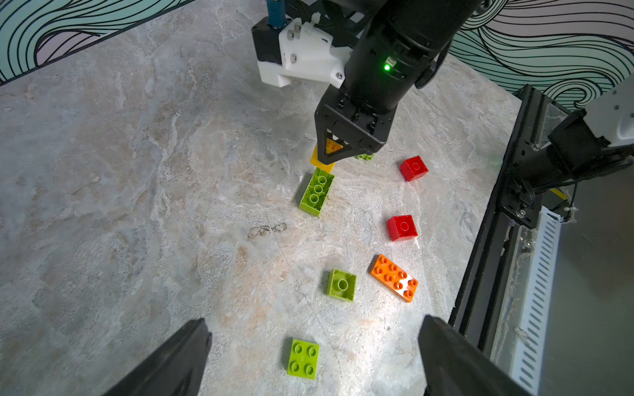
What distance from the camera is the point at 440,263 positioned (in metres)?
0.34

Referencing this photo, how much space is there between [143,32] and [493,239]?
715 millimetres

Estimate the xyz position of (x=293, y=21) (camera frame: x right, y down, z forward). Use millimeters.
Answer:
(-19, -164, 216)

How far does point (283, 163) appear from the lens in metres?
0.36

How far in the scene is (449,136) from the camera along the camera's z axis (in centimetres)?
45.2

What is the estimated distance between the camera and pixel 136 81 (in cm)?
37.1

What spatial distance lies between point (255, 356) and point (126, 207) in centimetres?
24.3

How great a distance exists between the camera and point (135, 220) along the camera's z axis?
289mm

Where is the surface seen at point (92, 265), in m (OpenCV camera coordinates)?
(-0.260, 0.071, 0.262)

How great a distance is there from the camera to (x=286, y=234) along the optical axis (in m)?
0.32

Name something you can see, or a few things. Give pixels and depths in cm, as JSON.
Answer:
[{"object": "studs-up green brick", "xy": [303, 358], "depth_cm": 25.7}]

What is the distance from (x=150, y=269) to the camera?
0.888ft

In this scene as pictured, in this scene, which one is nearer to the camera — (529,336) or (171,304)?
(171,304)

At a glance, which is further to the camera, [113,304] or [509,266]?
[509,266]

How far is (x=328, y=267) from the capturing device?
30.9cm

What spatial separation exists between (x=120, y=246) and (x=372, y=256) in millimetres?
331

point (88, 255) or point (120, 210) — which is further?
point (120, 210)

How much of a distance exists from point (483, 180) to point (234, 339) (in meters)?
0.48
